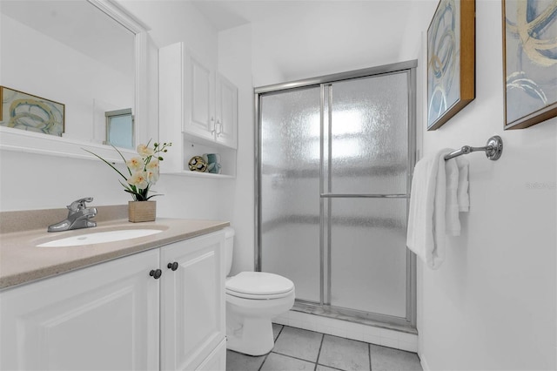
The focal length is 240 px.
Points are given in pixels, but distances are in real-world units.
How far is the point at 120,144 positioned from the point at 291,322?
1.76 m

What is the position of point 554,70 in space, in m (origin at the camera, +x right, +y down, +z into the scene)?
(0.53, -0.22, 0.47)

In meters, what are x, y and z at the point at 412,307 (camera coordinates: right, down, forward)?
(0.94, 0.86, 1.71)

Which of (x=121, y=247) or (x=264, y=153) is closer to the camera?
(x=121, y=247)

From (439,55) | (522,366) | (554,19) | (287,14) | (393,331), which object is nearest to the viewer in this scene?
(554,19)

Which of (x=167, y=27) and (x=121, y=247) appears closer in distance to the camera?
(x=121, y=247)

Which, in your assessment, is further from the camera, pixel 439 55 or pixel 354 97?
pixel 354 97

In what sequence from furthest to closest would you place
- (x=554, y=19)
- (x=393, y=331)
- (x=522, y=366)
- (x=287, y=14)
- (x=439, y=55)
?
(x=287, y=14)
(x=393, y=331)
(x=439, y=55)
(x=522, y=366)
(x=554, y=19)

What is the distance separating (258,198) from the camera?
7.04 ft

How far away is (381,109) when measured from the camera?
1822mm

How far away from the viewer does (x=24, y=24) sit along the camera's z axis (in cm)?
96

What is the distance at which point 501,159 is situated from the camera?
2.28 feet

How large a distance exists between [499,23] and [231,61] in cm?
199

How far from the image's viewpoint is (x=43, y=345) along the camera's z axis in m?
0.53

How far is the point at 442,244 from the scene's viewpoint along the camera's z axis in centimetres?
92

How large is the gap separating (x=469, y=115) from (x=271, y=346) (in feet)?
5.66

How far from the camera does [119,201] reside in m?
1.35

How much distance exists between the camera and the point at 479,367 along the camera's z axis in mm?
812

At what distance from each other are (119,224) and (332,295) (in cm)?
157

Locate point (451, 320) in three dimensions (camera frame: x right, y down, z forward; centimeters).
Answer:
(76, 59, 106)

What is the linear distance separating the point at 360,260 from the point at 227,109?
1.61 meters

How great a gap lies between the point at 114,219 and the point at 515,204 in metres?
1.64

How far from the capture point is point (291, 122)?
6.80 feet
